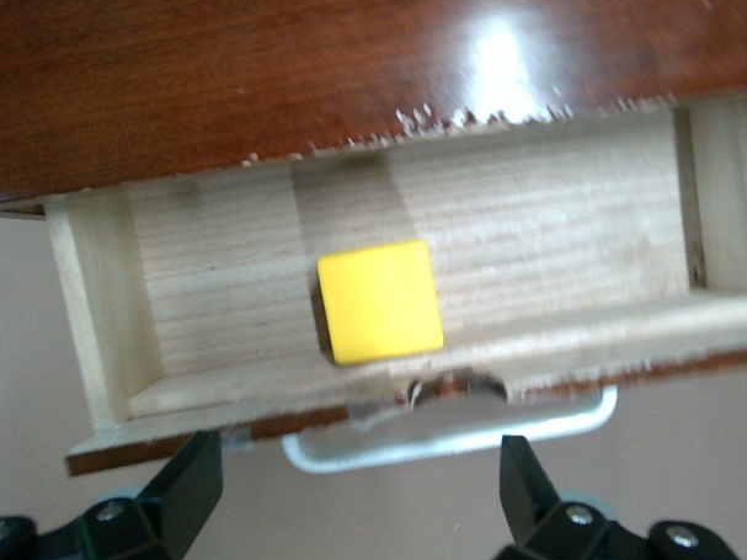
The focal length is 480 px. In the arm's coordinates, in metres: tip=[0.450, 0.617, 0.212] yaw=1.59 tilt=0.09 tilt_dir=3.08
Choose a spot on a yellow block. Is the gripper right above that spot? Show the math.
Yellow block: pixel (378, 288)
Where the gripper would land: (369, 412)
Gap right in the image ≈ 0.004 m
Gap up in the image ≈ 0.051 m
Image right, in the arm's axes = (cos(yaw), sin(yaw)) = (cos(1.59), sin(1.59)) = (-0.019, 1.000)
Image up, in the arm's axes = (-sin(yaw), cos(yaw)) = (-1.000, -0.019)
Move = gap right × image right + gap up × image up = 0.004 × (-0.019, 1.000) + 0.051 × (-1.000, -0.019) = (-0.051, 0.003) m
Target = tip + move = (0.450, 0.617) + (-0.051, 0.003) = (0.399, 0.620) m
Length of the move = √((-0.051)² + 0.003²) = 0.051 m
Lined up (within 0.02 m)? 0.051 ≥ 0.02, so no
